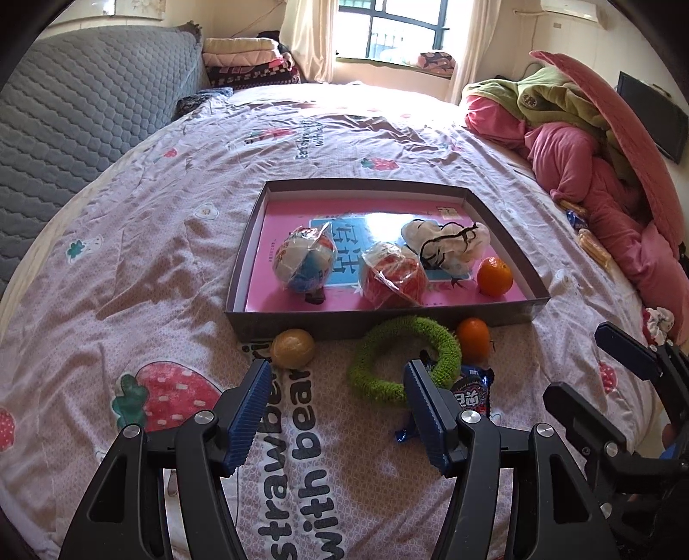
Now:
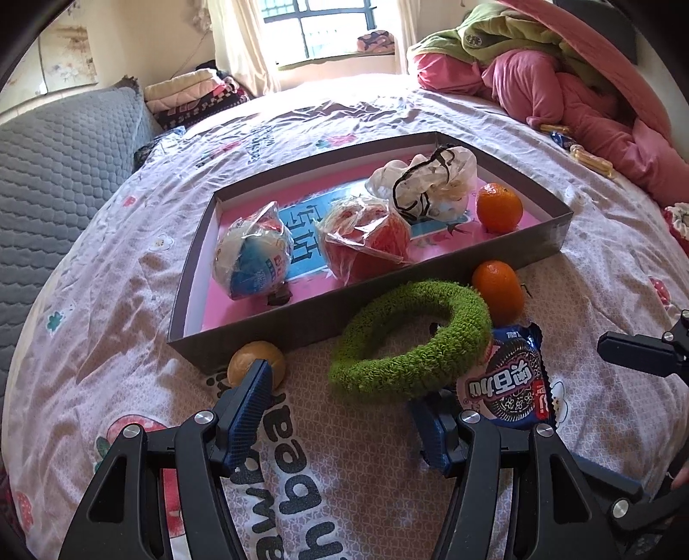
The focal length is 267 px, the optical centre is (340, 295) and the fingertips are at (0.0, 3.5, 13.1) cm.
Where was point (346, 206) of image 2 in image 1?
[390, 253]
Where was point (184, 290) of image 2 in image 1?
[237, 270]
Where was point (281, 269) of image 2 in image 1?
[325, 278]
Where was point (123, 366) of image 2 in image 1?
[156, 315]
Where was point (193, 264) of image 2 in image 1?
[244, 247]
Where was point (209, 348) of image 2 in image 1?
[248, 323]
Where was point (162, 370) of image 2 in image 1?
[201, 329]
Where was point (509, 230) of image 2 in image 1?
[496, 297]
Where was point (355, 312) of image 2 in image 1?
[371, 326]
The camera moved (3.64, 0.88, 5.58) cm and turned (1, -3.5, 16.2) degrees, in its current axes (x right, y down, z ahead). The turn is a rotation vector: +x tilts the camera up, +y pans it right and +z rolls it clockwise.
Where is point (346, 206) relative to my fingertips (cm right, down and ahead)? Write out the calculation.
In image 1: (390, 253)
Lens distortion: small
Corrected for the turn = (390, 253) rotated by (-1, 3.5, -16.2) degrees = (393, 243)
Parallax in x = 393 - 346 = 47 px
Pixels from centre = 393 - 340 = 53 px
Depth = (focal length * move right - pixels from centre * move ahead) / parallax = (267 * 3.64 - 53 * 5.58) / 47 = (971.88 - 295.74) / 47 = 676.14 / 47 = 14.4 cm
Right of the camera ≈ 0.4 cm
Down from the camera ≈ -5.0 cm
From the fingertips = (right, down, depth) - fingertips = (0.4, -5.0, 14.4) - (0.0, 3.5, 13.1) = (0.4, -8.5, 1.3) cm
Is that point where the fingertips would close? no
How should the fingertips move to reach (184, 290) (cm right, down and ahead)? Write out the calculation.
In image 1: (237, 270)
Lens distortion: too large to triangulate
Depth ≈ 17.4 cm
Right of the camera ≈ -11.6 cm
Down from the camera ≈ -0.4 cm
From the fingertips = (right, down, depth) - fingertips = (-11.6, -0.4, 17.4) - (0.0, 3.5, 13.1) = (-11.6, -3.9, 4.3) cm
Is that point where the fingertips would close? no
